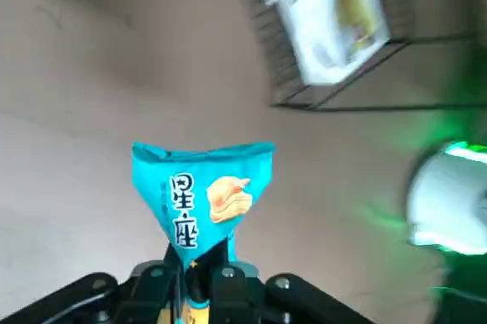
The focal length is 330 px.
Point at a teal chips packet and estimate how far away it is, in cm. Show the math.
Position in the image: (200, 194)
Edges: (204, 152), (204, 253)
Apparent size = 253 - 152 = 101 px
Actual size ≈ 3.8 cm
Distance = focal length × actual size / apparent size = 330 × 3.8 / 101 = 12.4 cm
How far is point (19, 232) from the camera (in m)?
0.26
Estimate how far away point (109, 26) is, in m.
0.27
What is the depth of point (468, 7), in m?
0.55
